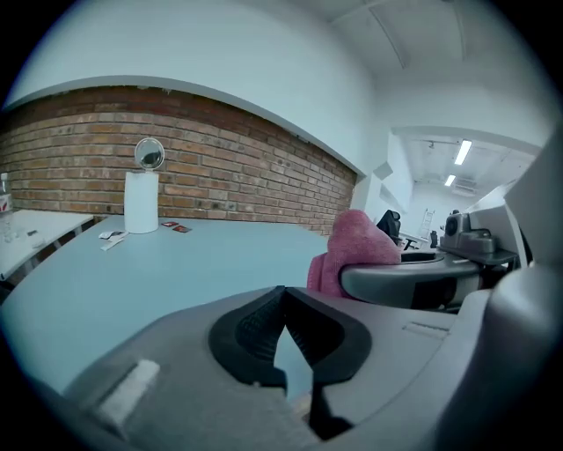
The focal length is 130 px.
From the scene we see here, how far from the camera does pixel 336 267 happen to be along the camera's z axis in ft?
0.337

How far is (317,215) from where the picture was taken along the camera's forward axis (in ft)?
4.109

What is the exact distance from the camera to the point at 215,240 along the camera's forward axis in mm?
474

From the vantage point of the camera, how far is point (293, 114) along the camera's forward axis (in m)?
0.702

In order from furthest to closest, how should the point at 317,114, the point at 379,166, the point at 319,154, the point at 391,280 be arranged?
the point at 379,166 > the point at 319,154 > the point at 317,114 > the point at 391,280

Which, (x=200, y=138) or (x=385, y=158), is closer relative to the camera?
(x=200, y=138)

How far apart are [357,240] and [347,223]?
22mm

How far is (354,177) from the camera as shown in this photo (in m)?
1.519

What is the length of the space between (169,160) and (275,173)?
2.134 ft

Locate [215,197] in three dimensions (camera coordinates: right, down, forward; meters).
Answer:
(-0.398, -0.135, 0.706)

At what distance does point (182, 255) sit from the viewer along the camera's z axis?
31.8 cm

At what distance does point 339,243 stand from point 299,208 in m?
1.002

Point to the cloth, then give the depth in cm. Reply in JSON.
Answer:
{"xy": [352, 251], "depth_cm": 9.9}

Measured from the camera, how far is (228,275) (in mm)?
301

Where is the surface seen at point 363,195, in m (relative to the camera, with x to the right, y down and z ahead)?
(0.972, -0.309, 1.469)

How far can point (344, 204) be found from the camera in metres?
1.500

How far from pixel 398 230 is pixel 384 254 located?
9.827 ft

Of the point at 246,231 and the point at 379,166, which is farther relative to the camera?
the point at 379,166
